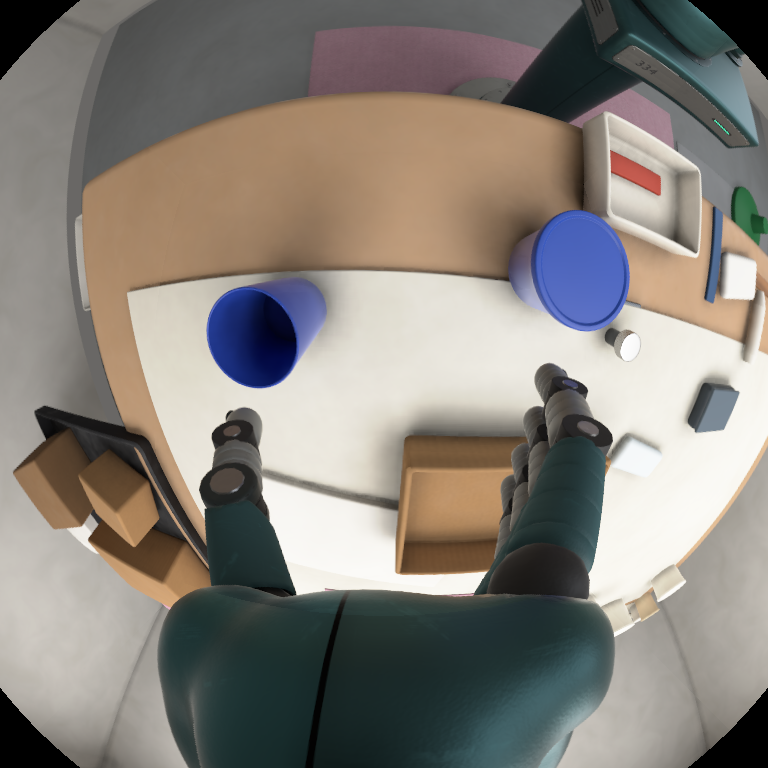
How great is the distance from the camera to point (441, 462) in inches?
12.30

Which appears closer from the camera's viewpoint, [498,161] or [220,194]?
[498,161]

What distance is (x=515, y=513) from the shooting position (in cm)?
10.5

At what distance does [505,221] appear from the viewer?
260 millimetres

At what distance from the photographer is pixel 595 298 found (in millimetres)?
199

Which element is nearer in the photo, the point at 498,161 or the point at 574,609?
the point at 574,609

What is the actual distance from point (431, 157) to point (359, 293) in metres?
0.167

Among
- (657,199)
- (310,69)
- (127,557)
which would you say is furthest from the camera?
(310,69)

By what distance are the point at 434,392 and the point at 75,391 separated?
211.2cm

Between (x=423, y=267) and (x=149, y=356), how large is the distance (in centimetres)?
40.6

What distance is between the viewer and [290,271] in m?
0.292

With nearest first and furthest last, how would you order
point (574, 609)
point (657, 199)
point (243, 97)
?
point (574, 609) < point (657, 199) < point (243, 97)

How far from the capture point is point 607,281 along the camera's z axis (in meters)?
0.193

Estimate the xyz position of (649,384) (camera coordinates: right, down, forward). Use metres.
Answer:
(0.403, 0.001, 0.320)

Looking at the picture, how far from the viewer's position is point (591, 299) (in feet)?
0.655

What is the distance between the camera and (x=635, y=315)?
0.280m

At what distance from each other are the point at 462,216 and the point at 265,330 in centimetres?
24.3

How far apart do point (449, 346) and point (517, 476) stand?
20.9 centimetres

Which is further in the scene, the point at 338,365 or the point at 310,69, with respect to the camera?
the point at 310,69

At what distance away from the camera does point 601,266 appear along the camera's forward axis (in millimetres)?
189

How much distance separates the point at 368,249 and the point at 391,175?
0.276 feet

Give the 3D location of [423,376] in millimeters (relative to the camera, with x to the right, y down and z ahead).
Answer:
(45, -9, 337)

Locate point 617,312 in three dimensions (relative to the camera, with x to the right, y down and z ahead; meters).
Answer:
(0.207, -0.063, 0.199)
